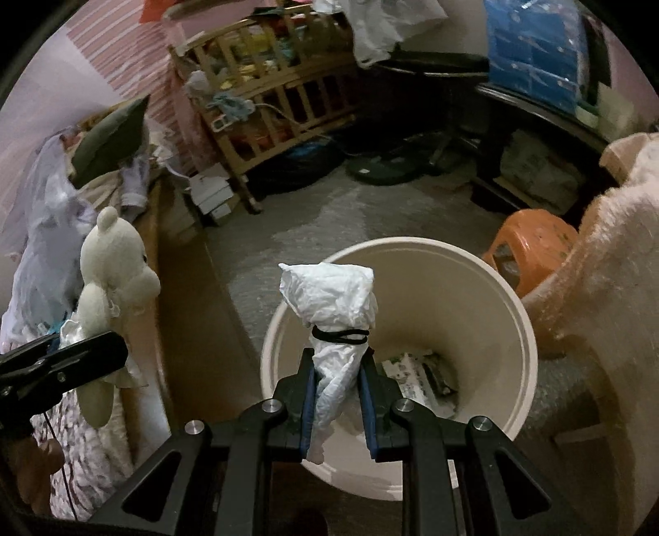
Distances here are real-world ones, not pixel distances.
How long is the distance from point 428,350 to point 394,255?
21.3 centimetres

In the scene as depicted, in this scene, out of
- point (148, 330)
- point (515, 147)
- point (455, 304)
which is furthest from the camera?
point (515, 147)

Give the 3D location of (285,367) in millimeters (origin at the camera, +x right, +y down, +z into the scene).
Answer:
(-47, 79, 251)

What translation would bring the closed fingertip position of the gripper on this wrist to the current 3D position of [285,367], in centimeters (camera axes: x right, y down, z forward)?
(-4.8, 4.1, 12.2)

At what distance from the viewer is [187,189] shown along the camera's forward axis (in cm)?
66.4

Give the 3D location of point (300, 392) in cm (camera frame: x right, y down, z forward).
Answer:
(-1.1, 3.6, 8.5)

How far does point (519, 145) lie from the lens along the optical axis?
0.499 m

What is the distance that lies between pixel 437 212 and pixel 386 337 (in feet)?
1.963

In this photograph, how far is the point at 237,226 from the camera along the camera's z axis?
40.63 inches

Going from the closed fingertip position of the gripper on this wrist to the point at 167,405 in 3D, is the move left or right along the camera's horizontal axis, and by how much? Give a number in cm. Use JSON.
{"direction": "left", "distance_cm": 12.5}

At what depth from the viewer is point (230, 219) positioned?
108.3 cm

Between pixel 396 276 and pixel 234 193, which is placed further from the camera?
pixel 234 193

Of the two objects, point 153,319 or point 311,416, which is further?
point 153,319

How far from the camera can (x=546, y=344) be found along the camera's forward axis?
0.758 feet

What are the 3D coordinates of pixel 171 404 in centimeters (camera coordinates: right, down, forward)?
(-12.2, 8.7, 15.3)

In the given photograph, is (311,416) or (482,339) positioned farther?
(482,339)

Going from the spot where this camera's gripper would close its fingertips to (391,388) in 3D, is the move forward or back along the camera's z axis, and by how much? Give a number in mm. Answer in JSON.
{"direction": "back", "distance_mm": 42}

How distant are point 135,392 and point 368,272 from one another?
0.215 meters

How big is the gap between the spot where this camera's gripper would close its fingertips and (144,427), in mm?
163

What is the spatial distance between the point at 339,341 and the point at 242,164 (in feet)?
3.353

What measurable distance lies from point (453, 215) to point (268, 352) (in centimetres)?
78.8

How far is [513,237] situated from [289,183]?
90.3 cm

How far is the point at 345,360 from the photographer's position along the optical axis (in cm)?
9.6

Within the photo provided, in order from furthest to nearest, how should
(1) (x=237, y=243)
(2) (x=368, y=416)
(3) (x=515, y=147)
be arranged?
(1) (x=237, y=243) → (3) (x=515, y=147) → (2) (x=368, y=416)

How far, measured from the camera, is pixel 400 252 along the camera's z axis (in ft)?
0.935

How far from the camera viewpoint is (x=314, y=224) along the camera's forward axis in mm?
910

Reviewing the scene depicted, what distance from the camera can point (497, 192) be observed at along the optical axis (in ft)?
2.139
